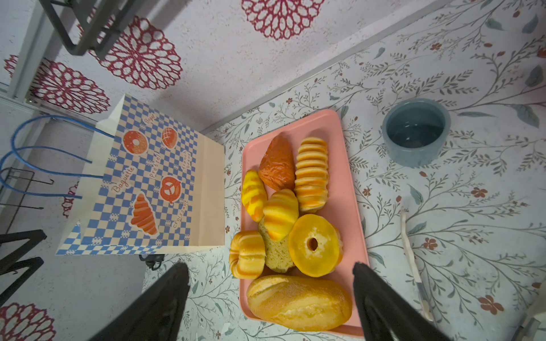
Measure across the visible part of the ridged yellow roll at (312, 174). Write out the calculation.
True size ≈ 6.4 cm
Edge pixels: (295, 174), (328, 175)
Size in the image = √((328 − 295)² + (175 − 174)²) = 33 px
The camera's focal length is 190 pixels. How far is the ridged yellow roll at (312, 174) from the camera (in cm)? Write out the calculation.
Depth = focal length × true size ÷ size in the image = 190 × 6.4 ÷ 33 = 36.8 cm
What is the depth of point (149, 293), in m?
0.072
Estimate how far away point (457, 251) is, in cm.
25.5
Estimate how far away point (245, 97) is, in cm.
60.8
